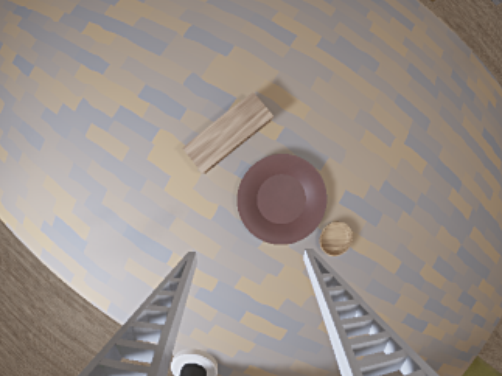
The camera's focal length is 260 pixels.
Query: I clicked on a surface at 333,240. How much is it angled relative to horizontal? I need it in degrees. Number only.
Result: 1
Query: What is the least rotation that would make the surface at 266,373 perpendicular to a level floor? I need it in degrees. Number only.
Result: 90
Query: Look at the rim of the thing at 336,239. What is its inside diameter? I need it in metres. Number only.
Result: 0.055
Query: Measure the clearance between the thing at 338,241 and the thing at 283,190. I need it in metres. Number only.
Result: 0.012
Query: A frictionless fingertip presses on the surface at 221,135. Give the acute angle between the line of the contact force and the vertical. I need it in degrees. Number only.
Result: 0
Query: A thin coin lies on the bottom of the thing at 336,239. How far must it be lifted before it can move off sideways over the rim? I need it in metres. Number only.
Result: 0.012
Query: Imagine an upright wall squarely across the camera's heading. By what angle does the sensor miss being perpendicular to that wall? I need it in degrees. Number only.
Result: 4
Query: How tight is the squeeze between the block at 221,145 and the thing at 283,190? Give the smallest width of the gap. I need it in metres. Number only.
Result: 0.037
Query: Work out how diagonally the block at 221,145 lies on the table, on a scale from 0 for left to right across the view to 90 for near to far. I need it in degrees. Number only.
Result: 39
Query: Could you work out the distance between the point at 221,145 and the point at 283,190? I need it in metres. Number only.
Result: 0.123
